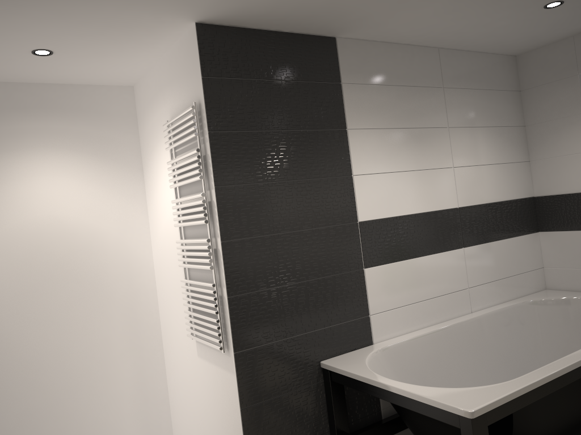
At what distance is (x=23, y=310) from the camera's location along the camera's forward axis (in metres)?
3.08

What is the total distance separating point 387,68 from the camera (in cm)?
322

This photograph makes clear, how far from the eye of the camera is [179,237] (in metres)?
3.04

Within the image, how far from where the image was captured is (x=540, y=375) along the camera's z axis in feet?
7.20

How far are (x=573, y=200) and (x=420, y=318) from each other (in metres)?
1.54

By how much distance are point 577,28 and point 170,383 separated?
3.70 meters

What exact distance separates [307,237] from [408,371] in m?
1.01

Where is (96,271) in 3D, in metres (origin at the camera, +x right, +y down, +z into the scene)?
(-1.28, 0.47, 3.32)

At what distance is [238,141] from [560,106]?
2542mm

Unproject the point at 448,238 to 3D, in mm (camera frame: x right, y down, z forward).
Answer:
(1066, 255, 3393)

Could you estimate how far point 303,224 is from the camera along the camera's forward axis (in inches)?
110

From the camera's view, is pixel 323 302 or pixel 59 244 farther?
pixel 59 244

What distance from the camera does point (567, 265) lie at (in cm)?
377

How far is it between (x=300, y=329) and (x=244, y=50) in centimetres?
153

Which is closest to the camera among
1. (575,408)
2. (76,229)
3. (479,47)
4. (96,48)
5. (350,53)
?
(575,408)

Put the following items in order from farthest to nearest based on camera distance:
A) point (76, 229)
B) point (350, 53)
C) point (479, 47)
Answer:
point (479, 47)
point (76, 229)
point (350, 53)

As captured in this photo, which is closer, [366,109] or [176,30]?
[176,30]

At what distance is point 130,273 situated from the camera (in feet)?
11.3

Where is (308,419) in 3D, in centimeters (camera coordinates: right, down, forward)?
(10, 118, 270)

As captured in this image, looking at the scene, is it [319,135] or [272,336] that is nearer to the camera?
[272,336]

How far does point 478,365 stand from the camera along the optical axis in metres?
3.27

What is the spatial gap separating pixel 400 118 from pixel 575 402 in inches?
72.6

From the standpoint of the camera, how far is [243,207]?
8.53 ft
